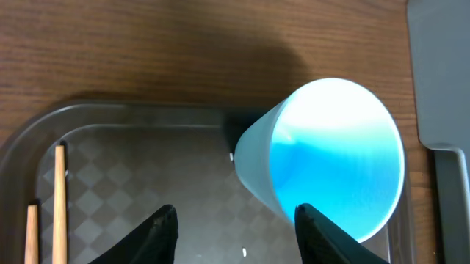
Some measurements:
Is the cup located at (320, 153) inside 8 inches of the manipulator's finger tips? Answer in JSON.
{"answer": true}
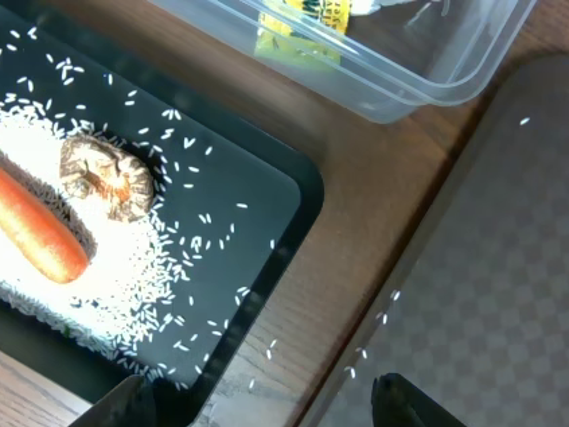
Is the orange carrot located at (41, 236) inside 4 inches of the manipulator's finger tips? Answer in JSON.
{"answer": false}
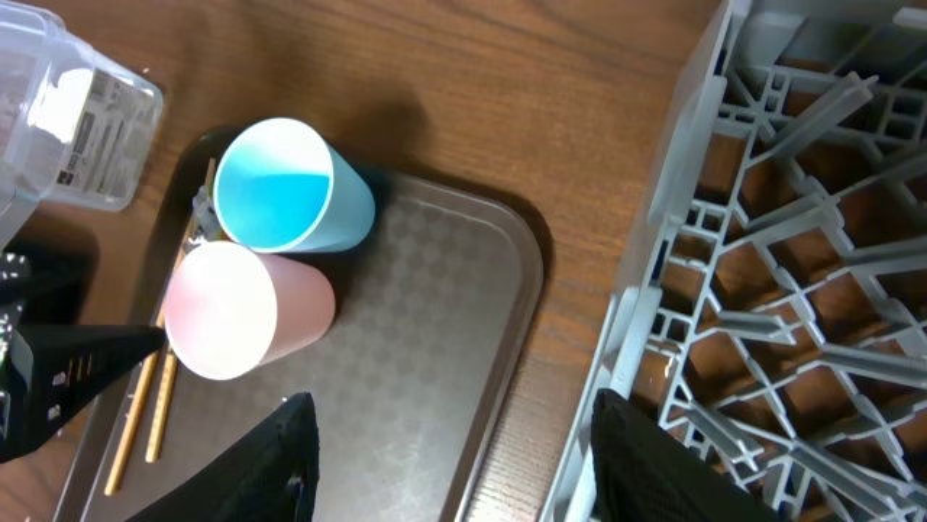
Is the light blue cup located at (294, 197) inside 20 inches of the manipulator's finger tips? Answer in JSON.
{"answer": true}
